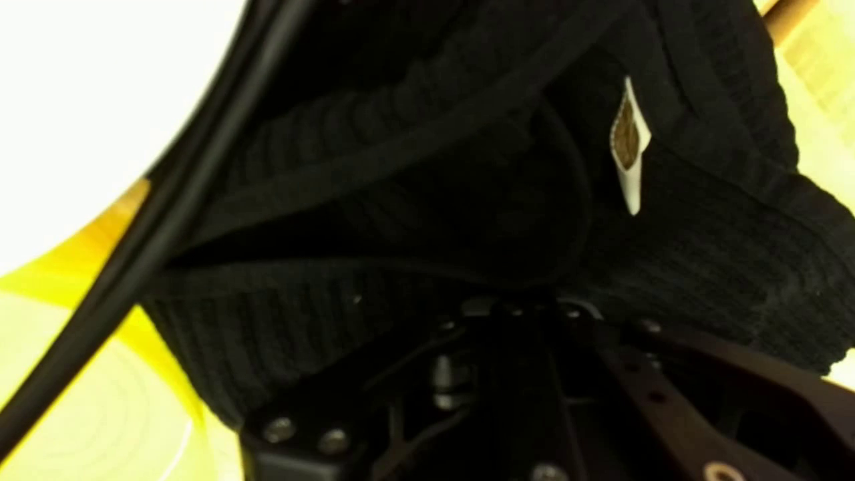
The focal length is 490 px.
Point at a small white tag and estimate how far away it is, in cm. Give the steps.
Position in the image: (630, 132)
Edges: (610, 142), (645, 148)
Size in pixels = √((645 - 610)² + (148 - 142)²) = 36 px
Physical size ≈ 1.2 cm
Distance from the camera = focal length · physical size / size in pixels = 490 · 1.2 / 36 = 16.3 cm
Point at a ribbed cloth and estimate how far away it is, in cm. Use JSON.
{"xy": [417, 194], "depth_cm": 15.8}
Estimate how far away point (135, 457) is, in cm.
17.7
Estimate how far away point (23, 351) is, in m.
0.16
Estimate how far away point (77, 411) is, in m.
0.17
